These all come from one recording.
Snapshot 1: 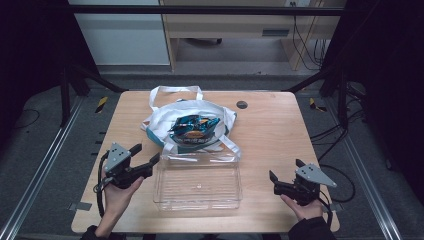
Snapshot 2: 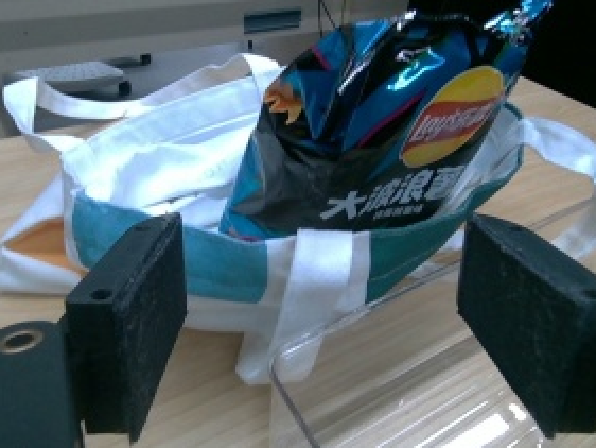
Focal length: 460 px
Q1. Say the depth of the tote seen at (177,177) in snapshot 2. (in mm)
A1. 350

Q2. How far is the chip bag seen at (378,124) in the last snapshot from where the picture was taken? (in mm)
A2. 193

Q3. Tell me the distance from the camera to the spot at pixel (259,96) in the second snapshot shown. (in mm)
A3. 385

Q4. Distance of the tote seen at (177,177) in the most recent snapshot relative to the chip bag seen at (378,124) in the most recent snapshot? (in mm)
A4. 202

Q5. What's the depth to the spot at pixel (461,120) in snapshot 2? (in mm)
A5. 220

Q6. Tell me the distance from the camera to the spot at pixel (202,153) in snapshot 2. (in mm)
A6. 367

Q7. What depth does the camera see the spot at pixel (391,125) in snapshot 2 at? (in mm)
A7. 195

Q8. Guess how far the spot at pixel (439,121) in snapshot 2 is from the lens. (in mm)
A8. 210

